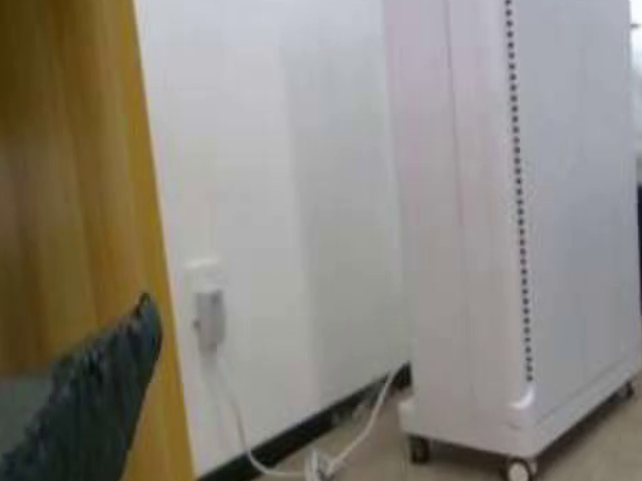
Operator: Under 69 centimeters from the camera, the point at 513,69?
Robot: No.
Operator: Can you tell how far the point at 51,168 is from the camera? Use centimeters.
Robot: 65 centimeters from the camera.
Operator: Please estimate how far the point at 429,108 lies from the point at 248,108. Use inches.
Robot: 17 inches or so.
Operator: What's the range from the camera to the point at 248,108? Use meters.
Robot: 1.54 meters from the camera.
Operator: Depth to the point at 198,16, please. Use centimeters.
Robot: 146 centimeters or so.
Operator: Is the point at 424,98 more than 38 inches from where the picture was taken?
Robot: Yes.
